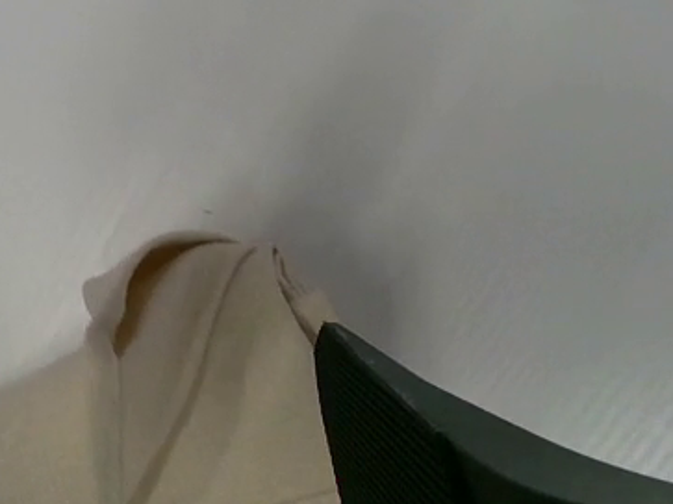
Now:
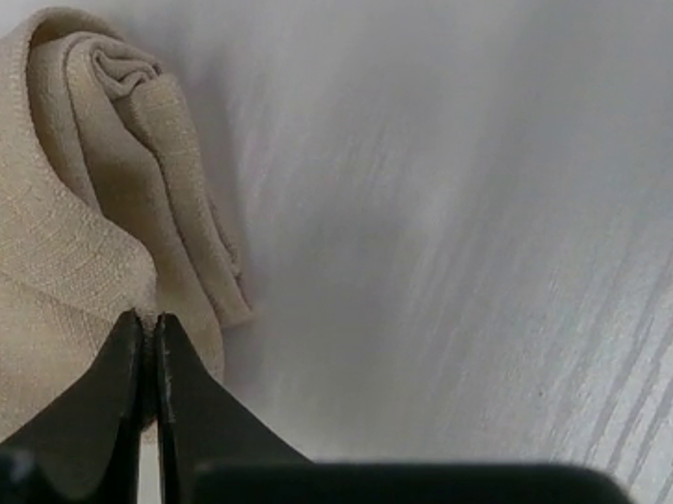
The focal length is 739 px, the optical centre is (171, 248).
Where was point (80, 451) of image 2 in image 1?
on the gripper
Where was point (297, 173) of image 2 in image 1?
out of view
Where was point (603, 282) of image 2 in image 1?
out of view
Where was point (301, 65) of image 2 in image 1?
out of view
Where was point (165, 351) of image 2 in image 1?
on the gripper
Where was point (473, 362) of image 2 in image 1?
out of view
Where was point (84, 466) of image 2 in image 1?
on the gripper
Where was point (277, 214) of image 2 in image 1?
out of view
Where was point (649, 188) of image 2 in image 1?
out of view
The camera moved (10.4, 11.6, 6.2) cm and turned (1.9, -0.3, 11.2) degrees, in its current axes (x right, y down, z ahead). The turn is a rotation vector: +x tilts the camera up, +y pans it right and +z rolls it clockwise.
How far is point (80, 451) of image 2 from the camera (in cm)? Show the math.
In image 1: it moves with the camera, so can't triangulate
Estimated depth ~ 8.3 cm
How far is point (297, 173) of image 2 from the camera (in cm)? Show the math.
In image 1: out of view, so can't triangulate
Estimated depth ~ 17.2 cm
